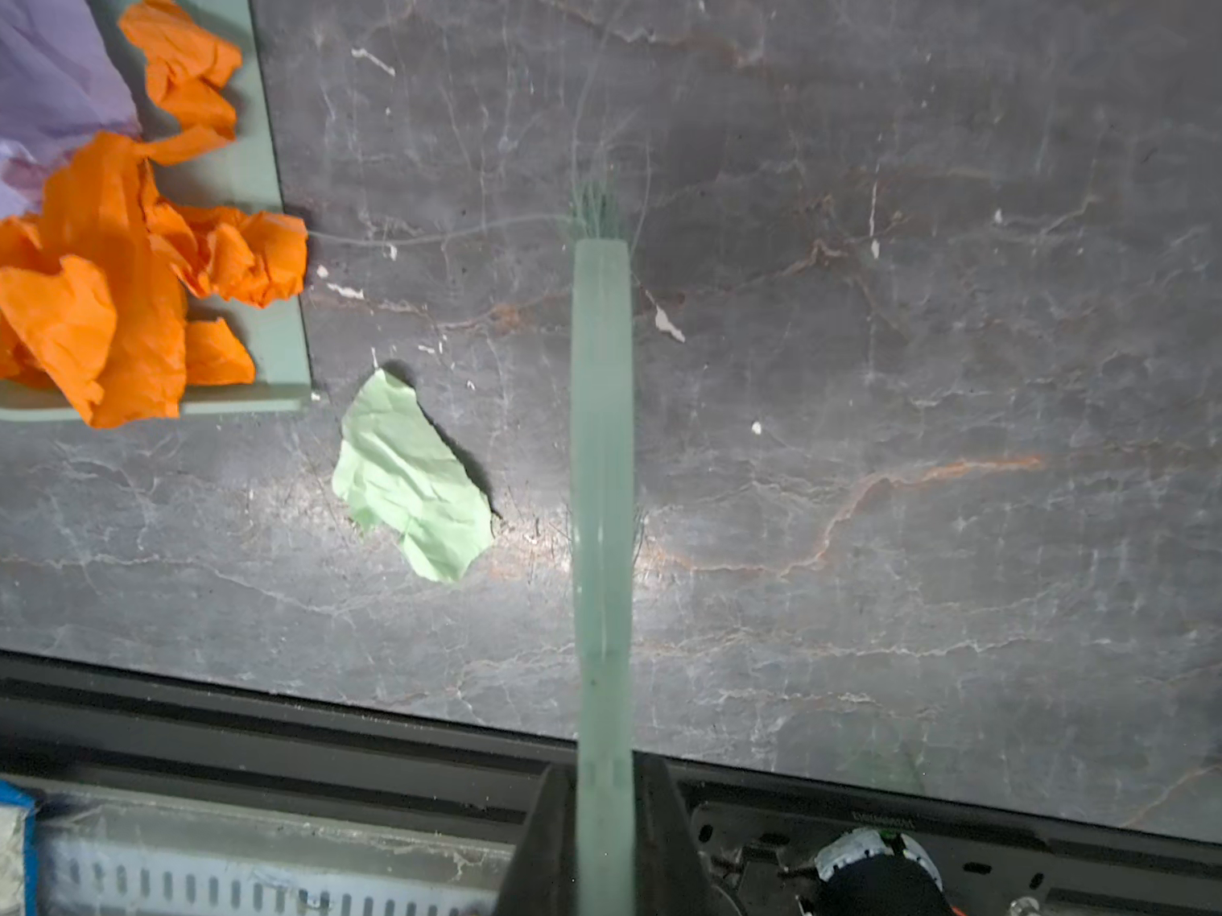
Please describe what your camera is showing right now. A pale green brush is held over a grey, marble-patterned surface with a scrap of light green paper on it, beside a green tray holding crumpled orange and purple paper.
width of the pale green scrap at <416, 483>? approx. 55 millimeters
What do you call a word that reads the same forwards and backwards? A palindrome
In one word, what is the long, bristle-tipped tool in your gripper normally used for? Sweeping
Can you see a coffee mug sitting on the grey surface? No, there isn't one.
